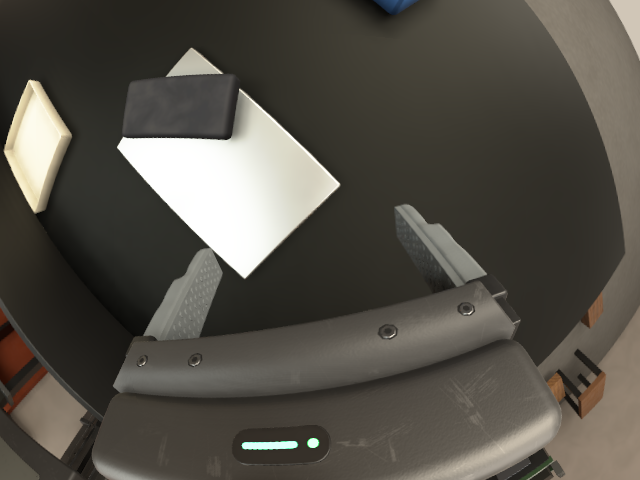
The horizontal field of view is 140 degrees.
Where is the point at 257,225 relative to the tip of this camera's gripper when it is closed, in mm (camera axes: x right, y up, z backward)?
(-69, 19, -171)

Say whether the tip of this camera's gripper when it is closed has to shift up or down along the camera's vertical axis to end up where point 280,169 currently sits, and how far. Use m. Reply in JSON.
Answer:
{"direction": "up", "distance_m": 0.085}

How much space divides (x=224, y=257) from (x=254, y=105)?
199 millimetres

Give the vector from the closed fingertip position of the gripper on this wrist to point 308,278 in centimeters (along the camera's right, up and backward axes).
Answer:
(-0.6, -5.2, -20.8)

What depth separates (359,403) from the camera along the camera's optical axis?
43 millimetres

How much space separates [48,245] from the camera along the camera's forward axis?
1.061ft

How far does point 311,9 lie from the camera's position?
25.3cm

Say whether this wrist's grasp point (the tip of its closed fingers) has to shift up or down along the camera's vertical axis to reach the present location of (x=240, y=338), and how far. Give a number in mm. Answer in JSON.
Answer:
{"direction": "down", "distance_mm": 25}

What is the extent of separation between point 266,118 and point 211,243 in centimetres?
17.5

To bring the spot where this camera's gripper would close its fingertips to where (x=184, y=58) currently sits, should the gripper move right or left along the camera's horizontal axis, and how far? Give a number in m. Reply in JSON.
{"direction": "left", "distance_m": 0.169}

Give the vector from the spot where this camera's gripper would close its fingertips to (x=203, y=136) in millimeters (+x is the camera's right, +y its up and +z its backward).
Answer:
(-123, 120, -112)

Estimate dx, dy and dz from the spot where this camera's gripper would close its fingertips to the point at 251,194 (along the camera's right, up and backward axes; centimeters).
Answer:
(-7.4, 5.7, -16.0)

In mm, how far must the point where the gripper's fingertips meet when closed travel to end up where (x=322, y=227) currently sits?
189

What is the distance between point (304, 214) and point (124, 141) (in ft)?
0.934

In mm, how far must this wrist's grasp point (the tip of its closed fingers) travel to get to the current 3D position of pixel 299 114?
214

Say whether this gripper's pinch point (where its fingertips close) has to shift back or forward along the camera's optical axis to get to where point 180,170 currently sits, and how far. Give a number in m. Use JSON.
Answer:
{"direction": "forward", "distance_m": 0.148}

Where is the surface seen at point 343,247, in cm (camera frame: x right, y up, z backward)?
(3.1, -1.0, -34.8)

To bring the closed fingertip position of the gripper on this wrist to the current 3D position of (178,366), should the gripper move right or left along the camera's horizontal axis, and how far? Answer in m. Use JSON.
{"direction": "left", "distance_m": 0.028}

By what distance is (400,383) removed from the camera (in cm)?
4.5

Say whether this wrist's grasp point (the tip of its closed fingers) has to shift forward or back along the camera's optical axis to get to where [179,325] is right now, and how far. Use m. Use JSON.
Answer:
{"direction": "back", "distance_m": 0.053}
